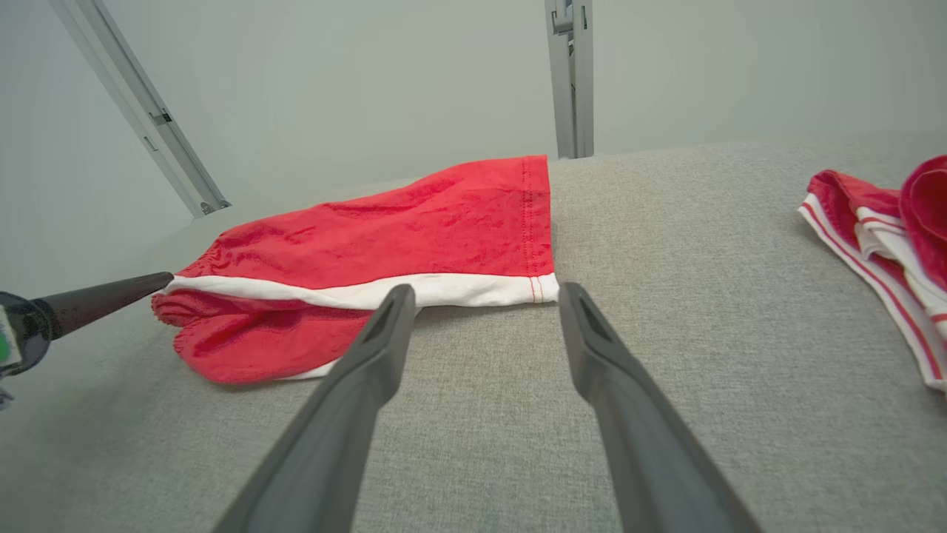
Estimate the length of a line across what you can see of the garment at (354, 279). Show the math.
Actual span: about 27.9 cm
Edges: (179, 328), (551, 226)
Apparent span = sqrt((551 - 179)^2 + (328 - 226)^2) = 386 px
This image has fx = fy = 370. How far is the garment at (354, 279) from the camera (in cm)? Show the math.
Depth = focal length * actual span / apparent span = 370 * 27.9 / 386 = 26.7 cm
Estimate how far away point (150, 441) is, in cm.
22.9
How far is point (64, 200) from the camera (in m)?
0.681
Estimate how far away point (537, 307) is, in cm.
23.6
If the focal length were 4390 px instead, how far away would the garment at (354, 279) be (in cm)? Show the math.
Depth = focal length * actual span / apparent span = 4390 * 27.9 / 386 = 317.3 cm
